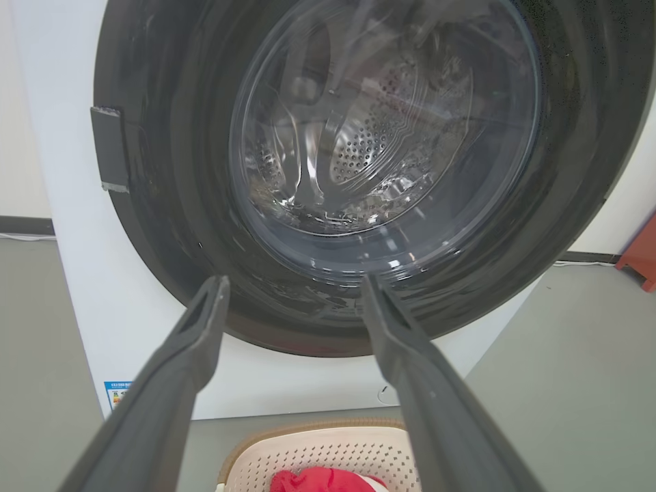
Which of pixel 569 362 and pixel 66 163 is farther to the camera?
pixel 569 362

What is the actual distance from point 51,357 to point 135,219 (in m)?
0.503

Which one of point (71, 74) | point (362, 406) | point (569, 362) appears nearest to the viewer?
point (71, 74)

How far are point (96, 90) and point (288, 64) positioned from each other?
0.495ft

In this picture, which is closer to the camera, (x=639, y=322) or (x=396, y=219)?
(x=396, y=219)

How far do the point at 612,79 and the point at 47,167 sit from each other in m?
0.518

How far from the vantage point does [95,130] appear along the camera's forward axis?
9.28 inches

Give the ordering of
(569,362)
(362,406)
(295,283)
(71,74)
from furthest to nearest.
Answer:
(569,362)
(362,406)
(295,283)
(71,74)

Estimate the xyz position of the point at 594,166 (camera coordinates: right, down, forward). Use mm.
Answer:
(286, -86, 381)

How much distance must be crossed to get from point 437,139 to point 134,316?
0.399 m

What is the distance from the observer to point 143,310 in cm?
37.5

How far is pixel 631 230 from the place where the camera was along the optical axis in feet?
4.936

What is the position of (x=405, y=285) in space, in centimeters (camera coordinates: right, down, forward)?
(9.5, 5.0, 42.8)

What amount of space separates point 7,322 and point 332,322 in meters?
0.674

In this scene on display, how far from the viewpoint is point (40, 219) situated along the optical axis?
965mm

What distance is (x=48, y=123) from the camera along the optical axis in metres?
0.259

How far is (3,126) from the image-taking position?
2.705ft

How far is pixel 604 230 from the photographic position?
58.03 inches

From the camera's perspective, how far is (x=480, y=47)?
316 millimetres

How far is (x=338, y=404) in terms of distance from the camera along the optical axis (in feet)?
1.826

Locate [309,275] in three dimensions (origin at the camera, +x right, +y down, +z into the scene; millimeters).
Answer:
(-23, 34, 391)

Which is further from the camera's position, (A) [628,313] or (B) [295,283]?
(A) [628,313]

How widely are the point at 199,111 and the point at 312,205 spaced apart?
0.155 metres
